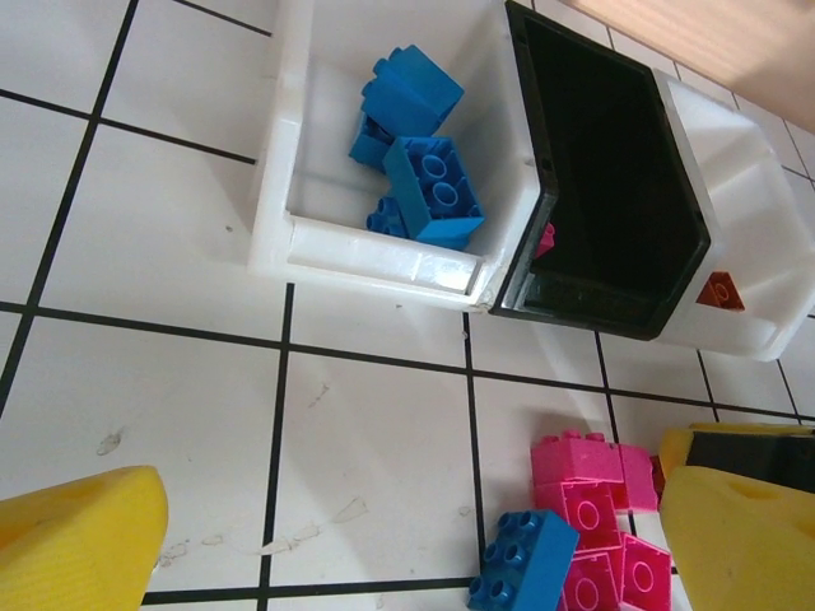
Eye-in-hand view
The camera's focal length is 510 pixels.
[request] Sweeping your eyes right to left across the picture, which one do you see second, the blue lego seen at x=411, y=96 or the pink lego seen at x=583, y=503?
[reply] the blue lego
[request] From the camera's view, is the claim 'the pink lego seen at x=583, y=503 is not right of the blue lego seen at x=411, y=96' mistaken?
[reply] yes
